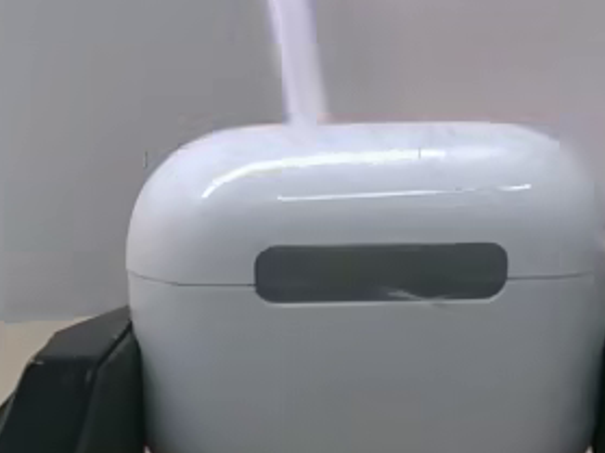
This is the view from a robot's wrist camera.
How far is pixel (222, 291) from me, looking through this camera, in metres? 0.082 m
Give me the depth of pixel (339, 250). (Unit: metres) 0.082 m
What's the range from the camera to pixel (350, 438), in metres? 0.086 m
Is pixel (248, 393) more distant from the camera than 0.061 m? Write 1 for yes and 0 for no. 1
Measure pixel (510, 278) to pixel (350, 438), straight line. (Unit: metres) 0.023 m
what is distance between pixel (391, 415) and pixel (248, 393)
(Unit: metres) 0.015 m
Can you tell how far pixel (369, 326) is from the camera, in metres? 0.083 m
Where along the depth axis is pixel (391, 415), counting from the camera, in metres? 0.085 m
